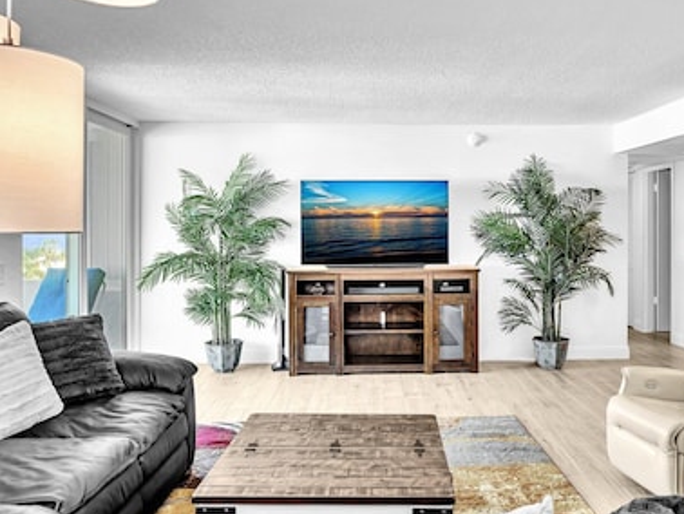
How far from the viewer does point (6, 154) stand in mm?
1363

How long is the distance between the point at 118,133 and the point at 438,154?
3.01m

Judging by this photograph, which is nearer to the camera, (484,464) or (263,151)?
(484,464)

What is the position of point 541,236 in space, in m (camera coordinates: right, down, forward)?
(1.92, -0.20, 6.27)

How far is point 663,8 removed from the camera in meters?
2.99

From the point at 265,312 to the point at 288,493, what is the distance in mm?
4154

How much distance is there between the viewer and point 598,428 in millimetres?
4366

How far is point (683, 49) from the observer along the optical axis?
3678 millimetres

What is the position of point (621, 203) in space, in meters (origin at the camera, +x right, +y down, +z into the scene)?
(2.83, -0.54, 6.55)

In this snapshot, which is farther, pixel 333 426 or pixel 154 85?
pixel 154 85

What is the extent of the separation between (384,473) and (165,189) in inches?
189

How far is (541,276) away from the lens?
6.21 meters

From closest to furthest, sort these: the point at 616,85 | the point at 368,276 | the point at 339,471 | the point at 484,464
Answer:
the point at 339,471 < the point at 484,464 < the point at 616,85 < the point at 368,276

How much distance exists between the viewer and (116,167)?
20.4 feet

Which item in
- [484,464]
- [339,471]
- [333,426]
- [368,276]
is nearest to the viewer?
[339,471]

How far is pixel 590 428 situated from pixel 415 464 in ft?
7.64

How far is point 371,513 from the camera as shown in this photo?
226cm

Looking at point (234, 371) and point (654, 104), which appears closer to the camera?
point (654, 104)

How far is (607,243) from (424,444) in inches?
178

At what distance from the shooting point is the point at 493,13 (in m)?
3.13

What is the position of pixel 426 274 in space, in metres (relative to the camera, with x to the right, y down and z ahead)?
(0.80, 0.16, 6.22)

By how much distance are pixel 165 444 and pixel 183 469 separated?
1.33 ft

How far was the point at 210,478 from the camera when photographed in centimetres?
243
